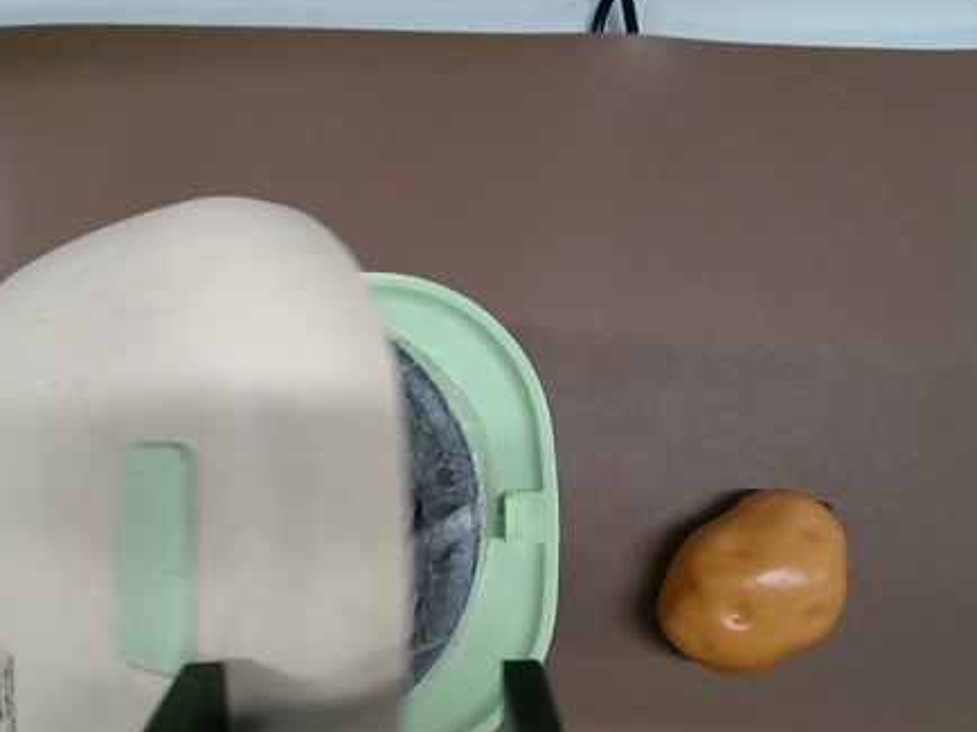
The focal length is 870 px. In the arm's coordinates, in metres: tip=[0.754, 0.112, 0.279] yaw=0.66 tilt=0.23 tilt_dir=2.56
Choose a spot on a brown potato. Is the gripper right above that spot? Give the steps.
Brown potato: pixel (753, 593)
Spot straight below the gripper: (369, 680)
Error right in the picture ≈ 0.131 m
Error up in the picture ≈ -0.020 m, after correcting for the viewing angle (in raw pixels, the point is above the landing spot)
Picture right, in the arm's axes = (cos(yaw), sin(yaw)) = (cos(0.66), sin(0.66)) = (0.790, 0.613)
Picture up, in the arm's axes = (-sin(yaw), cos(yaw)) = (-0.613, 0.790)
Move = error right · picture right + error up · picture up = 0.131 · (0.790, 0.613) + (-0.020) · (-0.613, 0.790) = (0.116, 0.065) m
Goal = tip + move = (0.754, 0.112) + (0.116, 0.065) = (0.870, 0.177) m
Distance to move = √(0.116² + 0.065²) = 0.133 m
Lined up (within 0.02 m)? 0.133 ≥ 0.02, so no
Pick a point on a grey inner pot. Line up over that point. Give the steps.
Grey inner pot: pixel (446, 498)
Spot straight below the gripper: (369, 680)
Error right in the picture ≈ 0.007 m
Error up in the picture ≈ 0.027 m
Picture right, in the arm's axes = (cos(yaw), sin(yaw)) = (cos(0.66), sin(0.66)) = (0.790, 0.613)
Picture up, in the arm's axes = (-sin(yaw), cos(yaw)) = (-0.613, 0.790)
Move = error right · picture right + error up · picture up = 0.007 · (0.790, 0.613) + 0.027 · (-0.613, 0.790) = (-0.011, 0.026) m
Goal = tip + move = (0.754, 0.112) + (-0.011, 0.026) = (0.743, 0.138) m
Distance to move = √((-0.011)² + 0.026²) = 0.028 m
Lined up before the move (within 0.02 m)? 0.028 ≥ 0.02, so no
